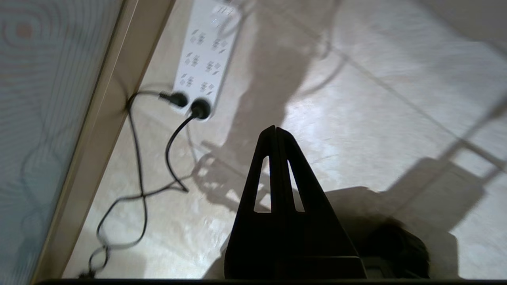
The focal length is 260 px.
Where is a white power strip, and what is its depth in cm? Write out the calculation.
Pixel: (215, 16)
Edge pixels: (181, 51), (228, 62)
Span in pixels = √((228 − 181)² + (62 − 51)²) = 48 px
Real span ≈ 8.7 cm
Distance from the camera = focal length × real span / span in pixels = 260 × 8.7 / 48 = 47.1 cm
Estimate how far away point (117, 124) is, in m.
0.577
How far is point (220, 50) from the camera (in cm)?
46.0
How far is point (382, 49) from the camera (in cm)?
45.0
